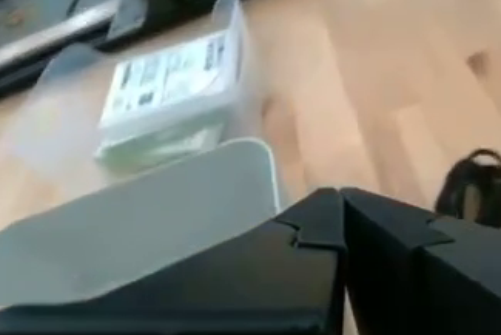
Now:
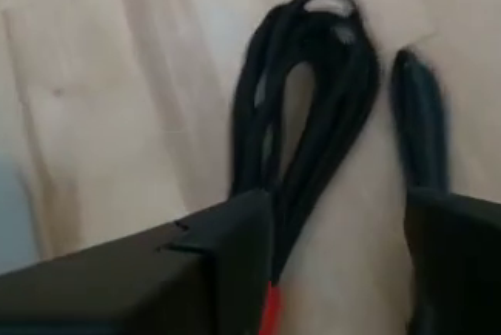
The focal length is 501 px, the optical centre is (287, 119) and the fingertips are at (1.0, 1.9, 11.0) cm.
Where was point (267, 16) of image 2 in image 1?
[453, 166]
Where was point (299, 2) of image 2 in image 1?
[471, 157]
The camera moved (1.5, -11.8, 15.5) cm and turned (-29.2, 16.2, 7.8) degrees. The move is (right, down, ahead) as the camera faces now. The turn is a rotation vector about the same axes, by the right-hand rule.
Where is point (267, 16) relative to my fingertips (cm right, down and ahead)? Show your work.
Match in image 1: (453, 166)
Lens distortion: small
Corrected for the turn = (453, 166) rotated by (29.2, -16.2, -7.8) degrees = (298, -114)
Shift in y = -114 − 16 = -130 px
Pixels from centre = -114 − 119 = -233 px
Depth = (focal length × move down − pixels from centre × move ahead) / shift = (501 × (-11.8) − (-233) × 15.5) / (-130) = (-5911.8 − (-3611.5)) / (-130) = -2300.3 / (-130) = 17.7 cm
Right of the camera = (x − centre x) × depth / focal length = (267 − 287) × 17.7 / 501 = -0.7 cm
Down from the camera = (y − centre y) × depth / focal length = (16 − 119) × 17.7 / 501 = -3.6 cm
From the fingertips = (right, down, depth) − fingertips = (-0.7, -3.6, 17.7) − (1.0, 1.9, 11.0) = (-1.7, -5.5, 6.7) cm
If I closed now, would that point be between the fingertips? no
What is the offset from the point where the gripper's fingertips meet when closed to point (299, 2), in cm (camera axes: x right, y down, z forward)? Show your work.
Match in image 1: (471, 157)
Lens distortion: small
Corrected for the turn = (471, 157) rotated by (29.2, -16.2, -7.8) degrees = (315, -126)
Shift in y = -126 − 2 = -128 px
Pixels from centre = -126 − 119 = -245 px
Depth = (focal length × move down − pixels from centre × move ahead) / shift = (501 × (-11.8) − (-245) × 15.5) / (-128) = (-5911.8 − (-3797.5)) / (-128) = -2114.3 / (-128) = 16.5 cm
Right of the camera = (x − centre x) × depth / focal length = (299 − 287) × 16.5 / 501 = 0.4 cm
Down from the camera = (y − centre y) × depth / focal length = (2 − 119) × 16.5 / 501 = -3.9 cm
From the fingertips = (right, down, depth) − fingertips = (0.4, -3.9, 16.5) − (1.0, 1.9, 11.0) = (-0.6, -5.8, 5.5) cm
If I closed now, would that point be between the fingertips? no
